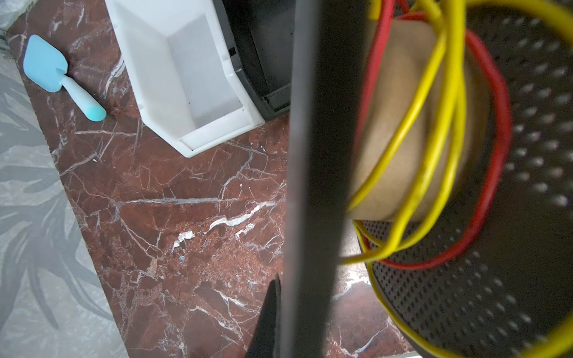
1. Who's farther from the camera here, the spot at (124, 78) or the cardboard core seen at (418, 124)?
The spot at (124, 78).
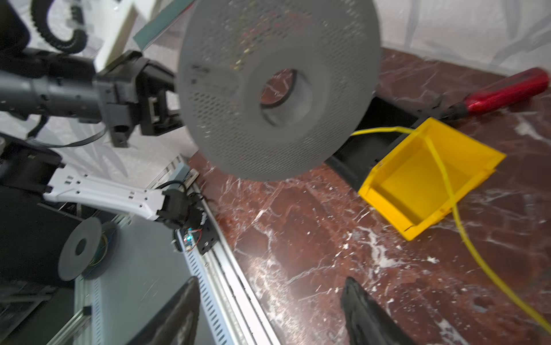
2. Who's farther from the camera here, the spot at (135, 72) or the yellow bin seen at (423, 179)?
The yellow bin seen at (423, 179).
